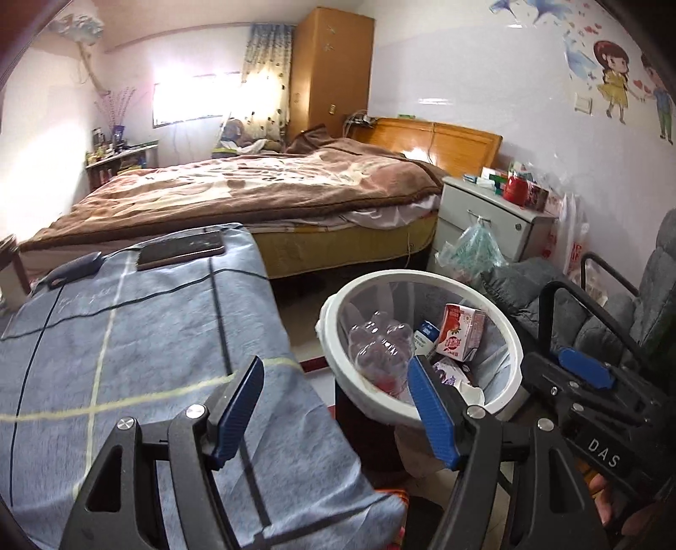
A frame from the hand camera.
point [125, 283] camera depth ... 29.6 cm
point [125, 283] / point [262, 502] distance ... 34.9 cm
measured depth of point [250, 157] ... 173.0 cm
camera range to point [262, 502] ... 12.5 cm
far object point [467, 95] vs point [530, 305] ... point [467, 95]
point [467, 95] / point [269, 115] distance ... 200.4 cm
